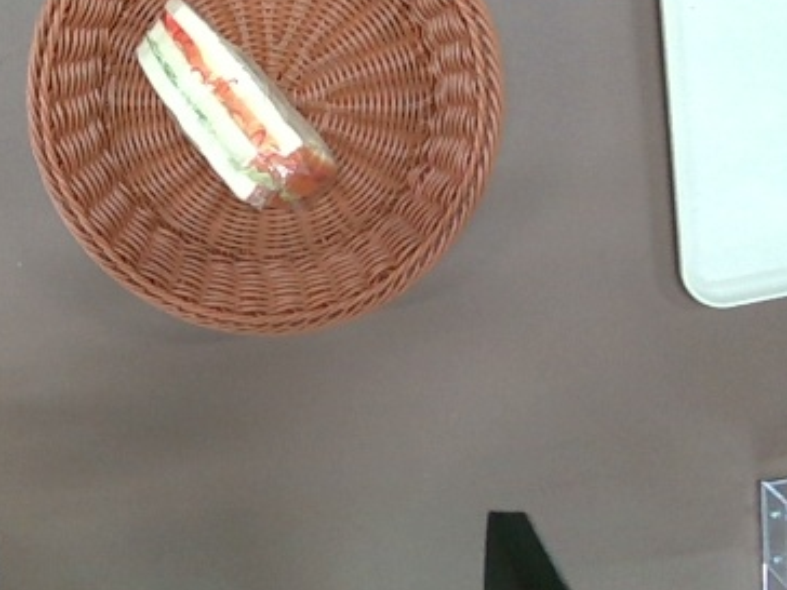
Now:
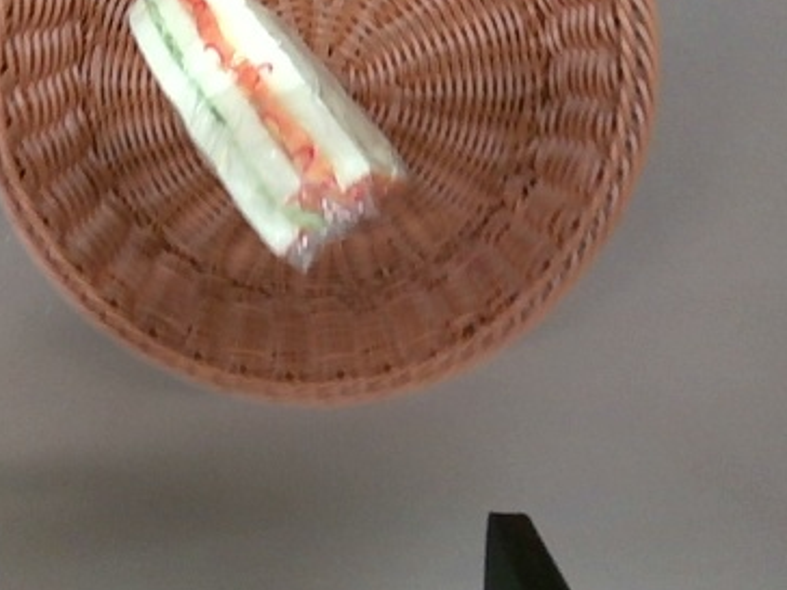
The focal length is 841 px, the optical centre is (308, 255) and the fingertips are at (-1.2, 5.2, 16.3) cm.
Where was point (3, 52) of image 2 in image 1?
[50, 77]
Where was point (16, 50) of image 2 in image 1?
[58, 76]
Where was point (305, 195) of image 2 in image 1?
[260, 160]
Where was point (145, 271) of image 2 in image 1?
[146, 239]
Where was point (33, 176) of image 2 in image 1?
[67, 165]
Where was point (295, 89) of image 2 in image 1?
[252, 94]
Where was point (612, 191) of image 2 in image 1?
[478, 171]
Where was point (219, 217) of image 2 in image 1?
[201, 199]
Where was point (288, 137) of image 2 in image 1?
[248, 124]
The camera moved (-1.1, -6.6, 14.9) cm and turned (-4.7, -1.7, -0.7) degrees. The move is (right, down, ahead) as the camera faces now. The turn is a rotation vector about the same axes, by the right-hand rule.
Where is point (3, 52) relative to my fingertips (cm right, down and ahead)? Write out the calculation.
Same point in image 1: (50, 77)
Lens distortion: small
With the camera's turn undone = (50, 77) rotated by (4.7, 1.7, 0.7) degrees = (75, 2)
Parallax in x = 75 - 3 = 72 px
Pixels from centre = 75 - 308 = -233 px
Depth = (focal length * move right - pixels from centre * move ahead) / parallax = (841 * (-1.1) - (-233) * 14.9) / 72 = (-925.1 - (-3471.7)) / 72 = 2546.6 / 72 = 35.4 cm
Right of the camera = (x - centre x) * depth / focal length = (3 - 308) * 35.4 / 841 = -12.8 cm
Down from the camera = (y - centre y) * depth / focal length = (52 - 255) * 35.4 / 841 = -8.5 cm
From the fingertips = (right, down, depth) - fingertips = (-12.8, -8.5, 35.4) - (-1.2, 5.2, 16.3) = (-11.6, -13.7, 19.1) cm
Between the fingers? no
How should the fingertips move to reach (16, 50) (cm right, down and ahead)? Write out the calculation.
Same point in image 1: (58, 76)
Lens distortion: small
With the camera's turn undone = (58, 76) rotated by (4.7, 1.7, 0.7) degrees = (83, 1)
Parallax in x = 83 - 16 = 67 px
Pixels from centre = 83 - 308 = -225 px
Depth = (focal length * move right - pixels from centre * move ahead) / parallax = (841 * (-1.1) - (-225) * 14.9) / 67 = (-925.1 - (-3352.5)) / 67 = 2427.4 / 67 = 36.2 cm
Right of the camera = (x - centre x) * depth / focal length = (16 - 308) * 36.2 / 841 = -12.6 cm
Down from the camera = (y - centre y) * depth / focal length = (50 - 255) * 36.2 / 841 = -8.8 cm
From the fingertips = (right, down, depth) - fingertips = (-12.6, -8.8, 36.2) - (-1.2, 5.2, 16.3) = (-11.4, -14.0, 19.9) cm
Between the fingers? no
